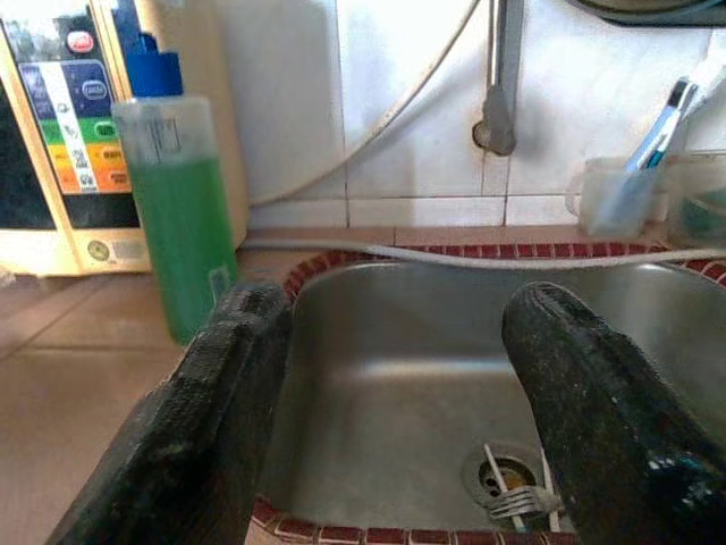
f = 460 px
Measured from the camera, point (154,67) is twenty-eight centimetres away.
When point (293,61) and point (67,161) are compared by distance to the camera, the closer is point (67,161).
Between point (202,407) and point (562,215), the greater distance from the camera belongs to point (562,215).
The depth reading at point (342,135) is fifty-two centimetres.
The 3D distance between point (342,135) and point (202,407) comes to forty-nine centimetres.
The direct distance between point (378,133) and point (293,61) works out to twelve centimetres.
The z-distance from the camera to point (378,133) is fifty centimetres.
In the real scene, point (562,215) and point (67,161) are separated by fifty centimetres, point to point.
